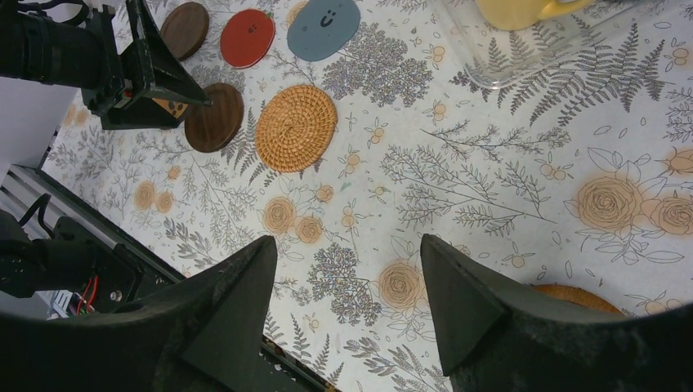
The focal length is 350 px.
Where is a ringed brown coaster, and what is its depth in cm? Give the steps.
Pixel: (294, 131)
Opposite edges: (274, 169), (315, 87)
Apparent size = √((315 − 274)² + (169 − 87)²) = 92 px
Real size ≈ 9.9 cm
Depth = focal length × real size ÷ apparent size = 350 × 9.9 ÷ 92 = 37.7 cm
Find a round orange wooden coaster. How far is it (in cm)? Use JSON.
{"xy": [248, 32], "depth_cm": 44.0}
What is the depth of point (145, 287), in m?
0.43
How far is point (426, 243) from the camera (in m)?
0.14
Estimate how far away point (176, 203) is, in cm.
43.5
